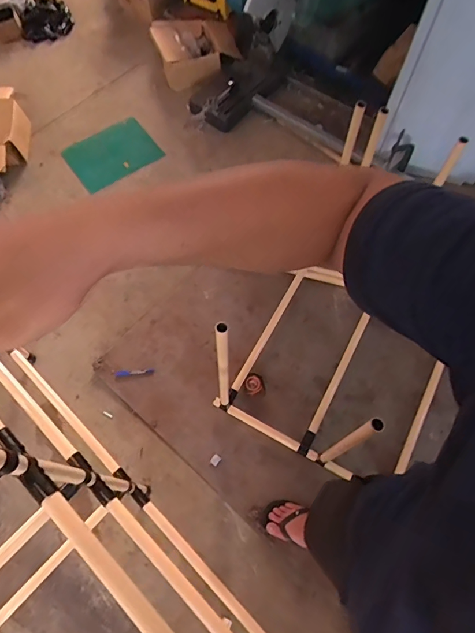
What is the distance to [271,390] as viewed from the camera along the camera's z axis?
150.6 cm

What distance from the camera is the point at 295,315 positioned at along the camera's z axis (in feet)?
5.28

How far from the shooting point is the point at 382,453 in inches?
59.14

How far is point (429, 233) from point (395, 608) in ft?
0.99

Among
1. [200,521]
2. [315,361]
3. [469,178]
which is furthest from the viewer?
[469,178]

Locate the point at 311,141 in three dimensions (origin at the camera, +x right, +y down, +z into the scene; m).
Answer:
(0.378, -0.890, 2.147)

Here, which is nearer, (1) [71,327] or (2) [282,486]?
(2) [282,486]

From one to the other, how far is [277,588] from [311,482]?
1.060 feet

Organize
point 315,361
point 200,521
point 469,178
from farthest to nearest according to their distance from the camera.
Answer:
point 469,178, point 315,361, point 200,521

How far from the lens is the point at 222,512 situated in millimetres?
1357

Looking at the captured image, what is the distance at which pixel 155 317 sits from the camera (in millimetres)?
1634

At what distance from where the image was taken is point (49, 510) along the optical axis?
1.934 feet

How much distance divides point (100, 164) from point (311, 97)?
4.519 ft

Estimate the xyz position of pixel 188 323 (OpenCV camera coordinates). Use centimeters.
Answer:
(-18.8, 2.8, 162.6)

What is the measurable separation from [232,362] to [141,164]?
1.12 metres

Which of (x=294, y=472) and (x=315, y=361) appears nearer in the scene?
(x=294, y=472)

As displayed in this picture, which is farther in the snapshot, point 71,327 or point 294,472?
point 71,327

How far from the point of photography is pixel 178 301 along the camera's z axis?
1591 mm

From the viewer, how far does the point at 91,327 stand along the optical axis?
1630 millimetres

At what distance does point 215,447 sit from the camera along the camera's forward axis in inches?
56.30

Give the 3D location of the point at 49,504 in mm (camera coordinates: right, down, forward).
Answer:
(-264, 264, 592)

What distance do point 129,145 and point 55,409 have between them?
1.35 metres

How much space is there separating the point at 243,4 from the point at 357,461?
2443mm
